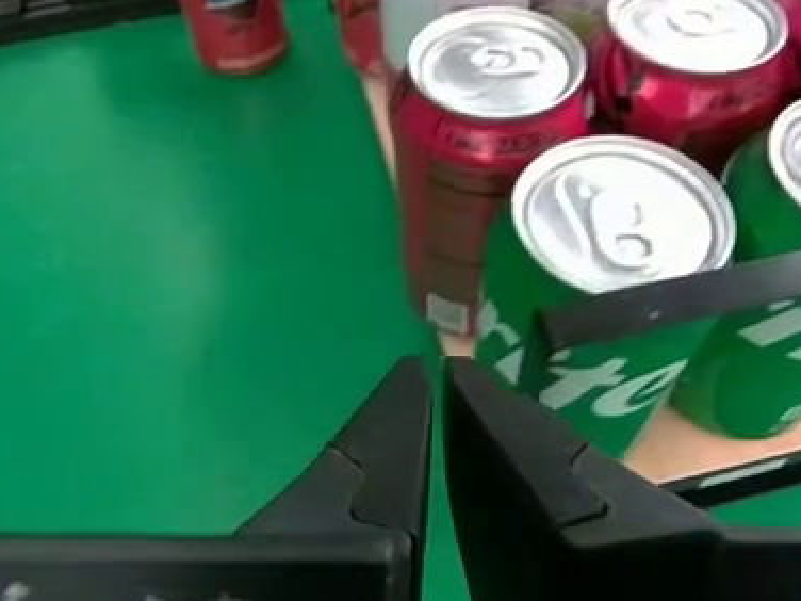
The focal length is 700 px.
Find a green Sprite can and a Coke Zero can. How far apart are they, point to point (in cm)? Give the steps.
Green Sprite can: at (620, 222), depth ~ 17.3 cm
Coke Zero can: at (486, 99), depth ~ 20.5 cm
Difference in the image plane ~ 4.8 cm
Depth difference = 20.5 - 17.3 = 3.2 cm
Straight-line distance = sqrt(difference in the image plane**2 + depth difference**2) = sqrt(4.8**2 + 3.2**2) = 5.8 cm
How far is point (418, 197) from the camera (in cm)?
23.3
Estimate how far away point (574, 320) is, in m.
0.144
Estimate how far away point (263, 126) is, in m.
0.444
